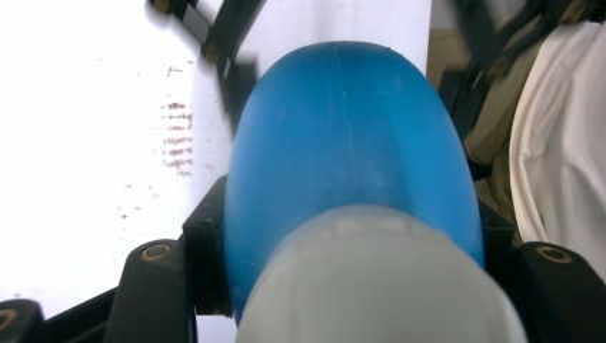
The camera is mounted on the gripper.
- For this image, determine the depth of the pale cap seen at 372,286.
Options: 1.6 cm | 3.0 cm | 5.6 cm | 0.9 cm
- 5.6 cm
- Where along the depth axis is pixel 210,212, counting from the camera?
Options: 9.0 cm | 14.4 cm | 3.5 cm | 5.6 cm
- 9.0 cm
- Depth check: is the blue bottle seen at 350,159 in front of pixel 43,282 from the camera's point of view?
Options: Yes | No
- Yes
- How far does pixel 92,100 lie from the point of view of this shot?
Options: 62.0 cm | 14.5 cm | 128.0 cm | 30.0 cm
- 30.0 cm
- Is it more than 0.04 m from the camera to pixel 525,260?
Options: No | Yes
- Yes
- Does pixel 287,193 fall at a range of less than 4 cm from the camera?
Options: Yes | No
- No
